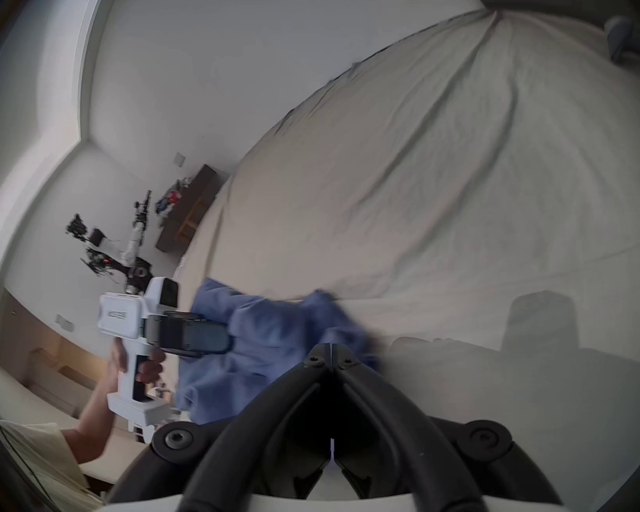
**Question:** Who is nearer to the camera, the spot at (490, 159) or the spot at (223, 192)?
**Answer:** The spot at (490, 159).

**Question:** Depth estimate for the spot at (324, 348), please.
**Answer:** 9.8 cm.

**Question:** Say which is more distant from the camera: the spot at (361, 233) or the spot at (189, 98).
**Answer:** The spot at (189, 98).

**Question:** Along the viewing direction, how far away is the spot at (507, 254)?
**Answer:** 11.9 cm.

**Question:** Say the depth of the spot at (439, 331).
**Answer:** 13.4 cm.

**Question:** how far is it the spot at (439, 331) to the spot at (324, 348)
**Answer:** 8.9 cm.

